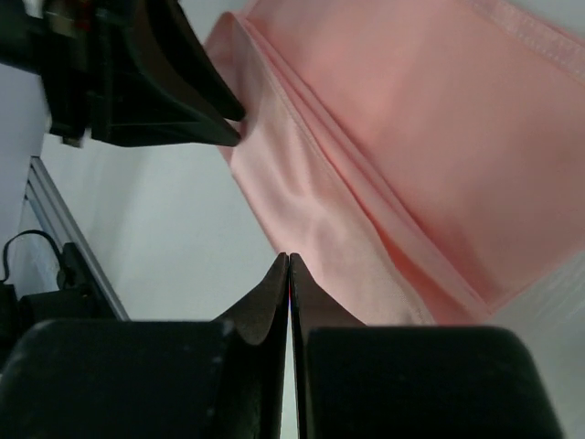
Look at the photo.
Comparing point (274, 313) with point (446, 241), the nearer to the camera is point (274, 313).
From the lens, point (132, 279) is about 14 inches away.
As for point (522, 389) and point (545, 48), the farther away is point (545, 48).
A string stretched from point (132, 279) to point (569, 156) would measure 14 inches.
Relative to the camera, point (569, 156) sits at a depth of 5 inches.
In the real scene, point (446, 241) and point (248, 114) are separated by 6 inches, point to point.
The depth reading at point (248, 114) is 10 inches.
